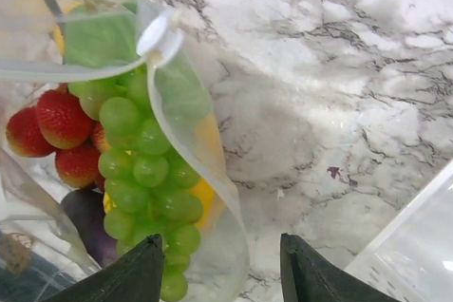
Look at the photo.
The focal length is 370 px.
Question: What's the approach distance from the fingertips to the strawberry at x=65, y=124?
(A) 11.6 cm
(B) 5.8 cm
Answer: (A)

Question: Do I correct left or right to get aligned with the strawberry at x=65, y=124?
(A) right
(B) left
Answer: (B)

